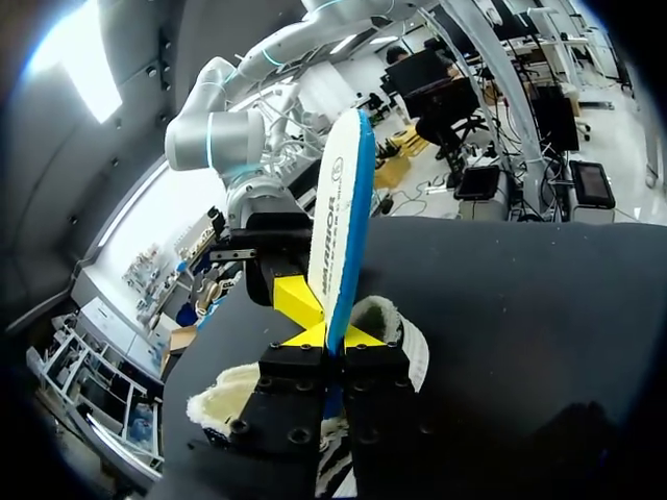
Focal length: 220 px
The depth of the insole located at column 343, row 208 is 0.09 meters.
The distance between the lens and the point at column 463, row 195 is 0.85 meters.
Relative to the camera, the point at column 289, row 148 sits at a depth of 1.88 meters.
Seen from the camera, the point at column 274, row 220 lies at a depth of 0.20 meters.
The camera sees the point at column 187, row 234 at a depth of 3.67 meters.
